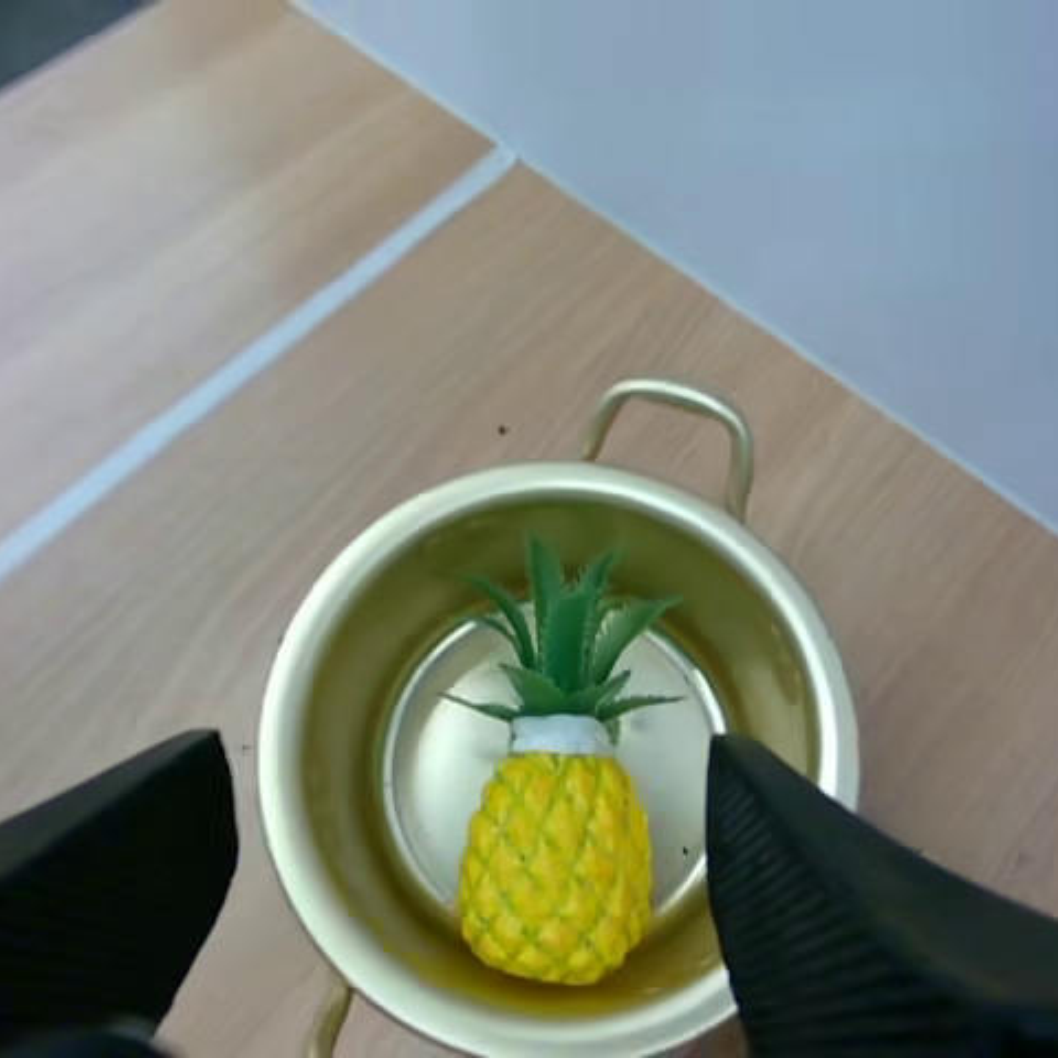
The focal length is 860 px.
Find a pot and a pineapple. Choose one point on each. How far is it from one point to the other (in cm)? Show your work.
Pot: pixel (375, 770), depth ~ 28.5 cm
Pineapple: pixel (556, 860), depth ~ 23.2 cm
Gap in the image plane ~ 6.1 cm
Depth gap = 28.5 - 23.2 = 5.3 cm
Total distance = sqrt(gap in the image plane**2 + depth gap**2) = sqrt(6.1**2 + 5.3**2) = 8.1 cm
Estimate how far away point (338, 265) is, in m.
0.40
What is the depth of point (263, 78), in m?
0.45
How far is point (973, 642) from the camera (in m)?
0.33
